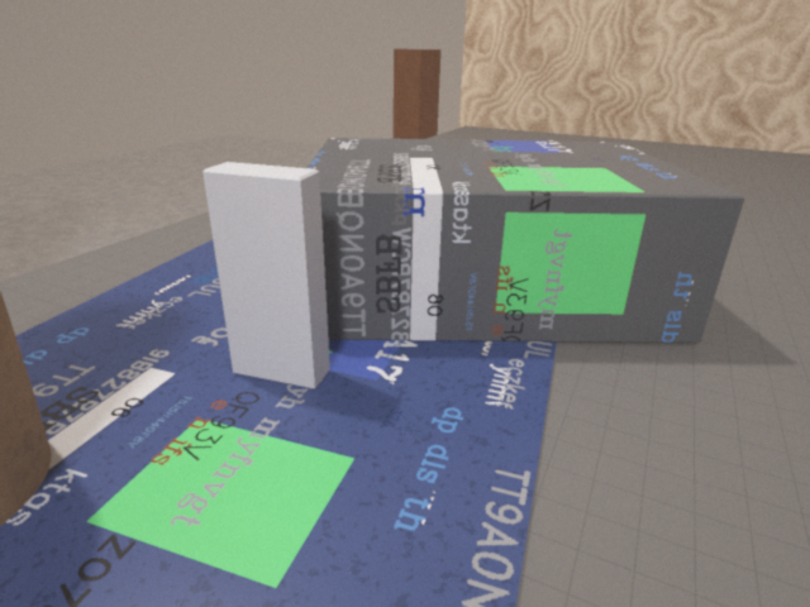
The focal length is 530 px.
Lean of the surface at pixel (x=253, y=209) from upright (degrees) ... 0 degrees
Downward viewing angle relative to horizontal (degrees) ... 26 degrees
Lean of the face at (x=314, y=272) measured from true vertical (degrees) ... 0 degrees
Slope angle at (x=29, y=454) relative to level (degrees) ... 88 degrees
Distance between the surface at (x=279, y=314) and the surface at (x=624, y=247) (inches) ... 5.8 inches
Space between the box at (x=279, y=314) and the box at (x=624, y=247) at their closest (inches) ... 0.8 inches
